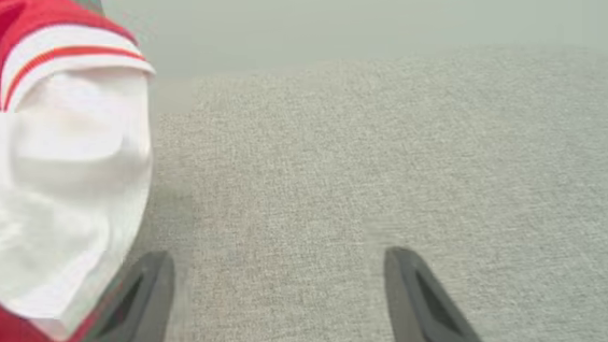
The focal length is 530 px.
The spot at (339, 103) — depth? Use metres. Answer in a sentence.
From where the picture was taken, the spot at (339, 103) is about 0.358 metres away.
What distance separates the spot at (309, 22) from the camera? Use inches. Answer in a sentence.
The spot at (309, 22) sits 28.4 inches from the camera.
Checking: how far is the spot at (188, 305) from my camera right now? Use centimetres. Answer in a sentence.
The spot at (188, 305) appears at a camera distance of 20.6 centimetres.
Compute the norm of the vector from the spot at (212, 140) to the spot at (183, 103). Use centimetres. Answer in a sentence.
Measured point to point, the spot at (212, 140) and the spot at (183, 103) are 6.6 centimetres apart.
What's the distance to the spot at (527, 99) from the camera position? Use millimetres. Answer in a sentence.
The z-distance from the camera to the spot at (527, 99) is 356 millimetres.
